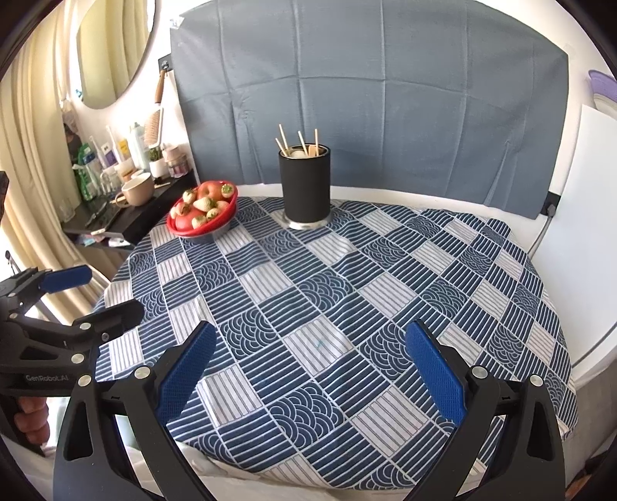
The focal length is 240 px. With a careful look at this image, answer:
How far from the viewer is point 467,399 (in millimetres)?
55

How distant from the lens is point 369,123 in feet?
1.663

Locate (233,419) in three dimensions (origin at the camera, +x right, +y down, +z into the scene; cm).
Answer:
(-9.4, 20.6, 23.8)

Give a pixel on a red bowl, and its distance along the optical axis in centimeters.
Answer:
(181, 229), 45.4 centimeters

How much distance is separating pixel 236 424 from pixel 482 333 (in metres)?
0.392

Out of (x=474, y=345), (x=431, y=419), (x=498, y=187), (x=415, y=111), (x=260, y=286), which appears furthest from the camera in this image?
(x=498, y=187)

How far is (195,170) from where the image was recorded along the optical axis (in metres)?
0.704

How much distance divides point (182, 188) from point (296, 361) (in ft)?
2.099

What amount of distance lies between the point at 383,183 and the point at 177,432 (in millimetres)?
702

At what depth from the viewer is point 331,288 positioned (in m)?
0.394

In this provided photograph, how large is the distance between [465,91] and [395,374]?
62.7cm

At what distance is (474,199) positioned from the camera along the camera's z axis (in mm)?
564

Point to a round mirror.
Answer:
(112,50)

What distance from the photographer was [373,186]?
0.624 m

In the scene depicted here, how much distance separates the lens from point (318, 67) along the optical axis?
43.3 centimetres

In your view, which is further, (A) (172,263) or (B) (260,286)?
(A) (172,263)

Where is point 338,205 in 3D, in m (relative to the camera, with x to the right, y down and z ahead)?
(0.079, -0.129, 0.589)

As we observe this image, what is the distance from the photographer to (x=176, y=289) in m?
0.404
